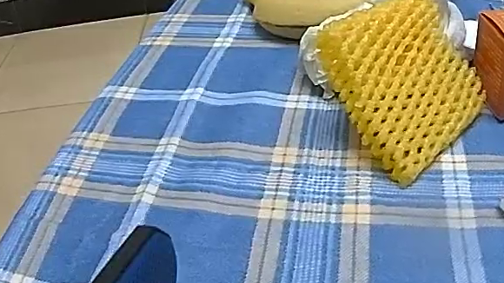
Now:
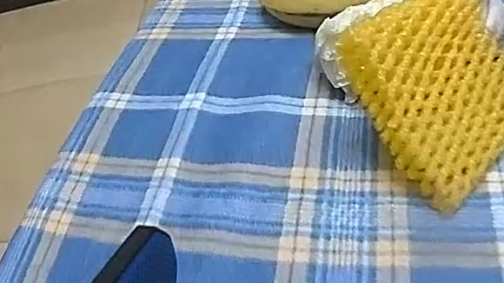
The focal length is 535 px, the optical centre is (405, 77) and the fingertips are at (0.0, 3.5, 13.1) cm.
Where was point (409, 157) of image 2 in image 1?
[372, 133]
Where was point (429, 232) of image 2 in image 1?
[388, 198]
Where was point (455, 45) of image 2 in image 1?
[415, 46]
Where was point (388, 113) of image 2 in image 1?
[356, 96]
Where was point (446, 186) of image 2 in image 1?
[403, 159]
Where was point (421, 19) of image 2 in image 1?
[385, 22]
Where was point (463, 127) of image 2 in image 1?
[420, 113]
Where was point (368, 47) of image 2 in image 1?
[340, 40]
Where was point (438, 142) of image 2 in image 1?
[397, 122]
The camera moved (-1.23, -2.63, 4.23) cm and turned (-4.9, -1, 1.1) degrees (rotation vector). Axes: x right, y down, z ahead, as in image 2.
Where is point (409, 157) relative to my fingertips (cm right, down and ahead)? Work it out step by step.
Same point in image 1: (372, 133)
Lens distortion: small
Corrected for the turn = (372, 133) rotated by (4.9, 1, -1.1) degrees = (382, 88)
Parallax in y = 88 − 157 = -69 px
Pixels from centre = 88 − 77 = 11 px
Depth = (focal length × move down − pixels from centre × move ahead) / parallax = (535 × (-2.63) − 11 × 4.23) / (-69) = (-1407.05 − 46.53) / (-69) = -1453.58 / (-69) = 21.1 cm
Right of the camera = (x − centre x) × depth / focal length = (409 − 405) × 21.1 / 535 = 0.2 cm
Down from the camera = (y − centre y) × depth / focal length = (157 − 77) × 21.1 / 535 = 3.2 cm
From the fingertips = (right, down, depth) − fingertips = (0.2, 3.2, 21.1) − (0.0, 3.5, 13.1) = (0.2, -0.3, 8.0) cm
Between the fingers? no
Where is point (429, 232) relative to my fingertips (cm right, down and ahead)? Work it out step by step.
Same point in image 1: (388, 198)
Lens distortion: small
Corrected for the turn = (388, 198) rotated by (4.9, 1, -1.1) degrees = (399, 151)
Parallax in y = 151 − 232 = -81 px
Pixels from centre = 151 − 77 = 74 px
Depth = (focal length × move down − pixels from centre × move ahead) / parallax = (535 × (-2.63) − 74 × 4.23) / (-81) = (-1407.05 − 313.02) / (-81) = -1720.07 / (-81) = 21.2 cm
Right of the camera ≈ 1.0 cm
Down from the camera ≈ 6.3 cm
From the fingertips = (right, down, depth) − fingertips = (1.0, 6.3, 21.2) − (0.0, 3.5, 13.1) = (1.0, 2.8, 8.1) cm
Between the fingers? no
